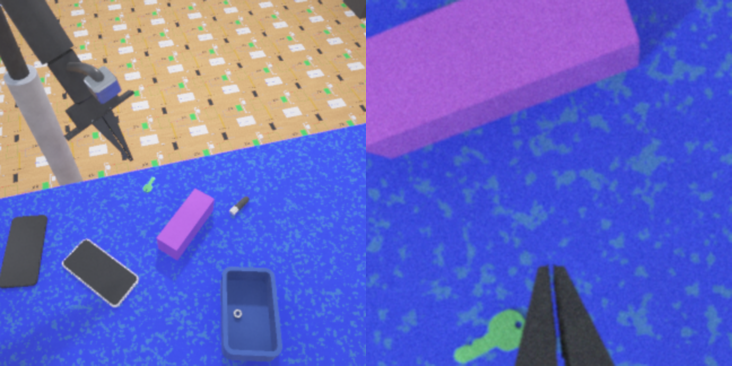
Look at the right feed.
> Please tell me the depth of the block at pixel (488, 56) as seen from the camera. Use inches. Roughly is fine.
12 in
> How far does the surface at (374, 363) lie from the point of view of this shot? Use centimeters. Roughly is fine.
35 cm
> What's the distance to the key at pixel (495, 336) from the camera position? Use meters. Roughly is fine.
0.34 m
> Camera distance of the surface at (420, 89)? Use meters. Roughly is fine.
0.31 m
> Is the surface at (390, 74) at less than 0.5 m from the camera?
yes
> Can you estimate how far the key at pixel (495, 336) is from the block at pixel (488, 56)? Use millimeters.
138 mm
